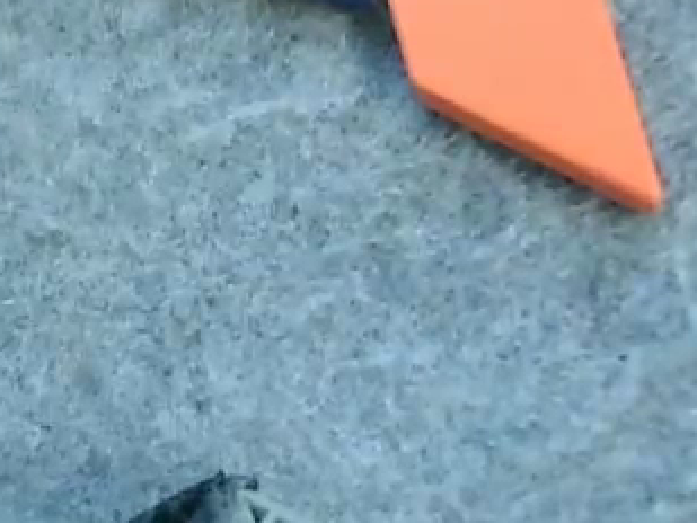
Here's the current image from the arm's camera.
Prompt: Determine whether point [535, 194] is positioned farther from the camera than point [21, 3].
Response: no

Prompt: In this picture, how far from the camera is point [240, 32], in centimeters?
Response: around 14.9 centimetres

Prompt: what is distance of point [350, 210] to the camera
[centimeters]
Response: around 14.1 centimetres

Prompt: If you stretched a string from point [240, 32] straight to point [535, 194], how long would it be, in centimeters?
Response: around 4.8 centimetres

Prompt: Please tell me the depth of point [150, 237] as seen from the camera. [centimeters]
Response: around 14.7 centimetres

